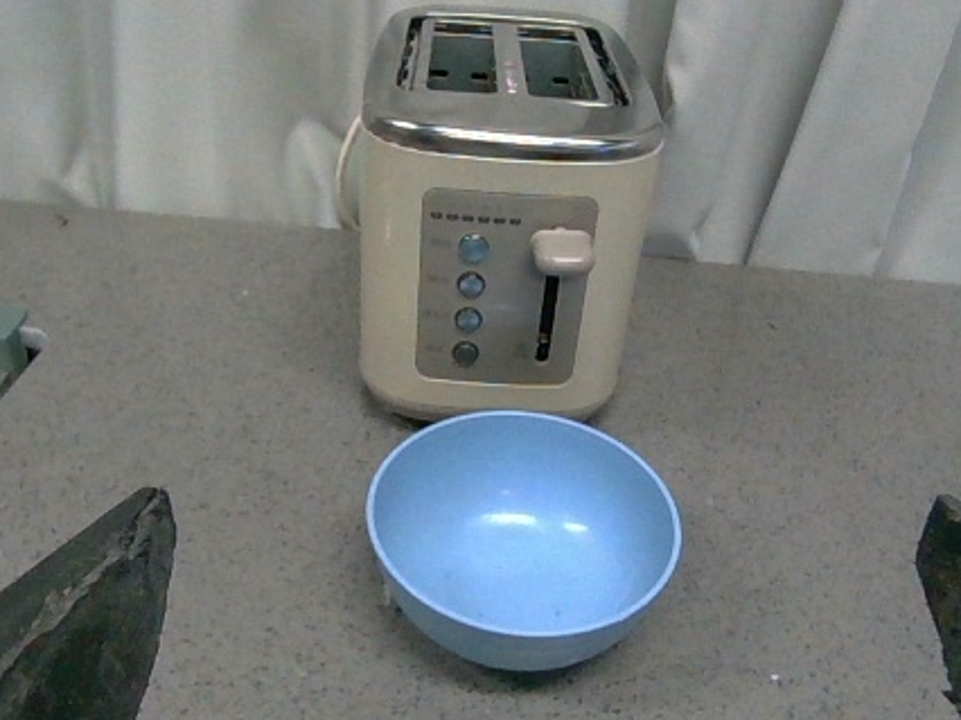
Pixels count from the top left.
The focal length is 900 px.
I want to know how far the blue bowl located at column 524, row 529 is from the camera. 44.8 cm.
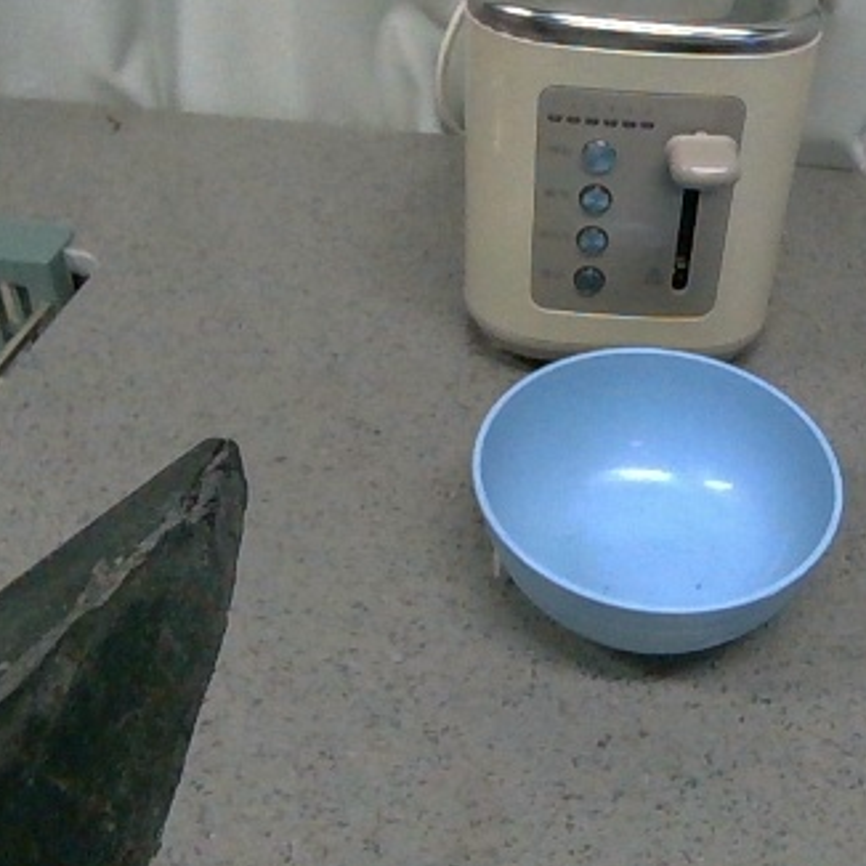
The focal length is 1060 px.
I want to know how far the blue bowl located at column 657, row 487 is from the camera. 44.8 cm.
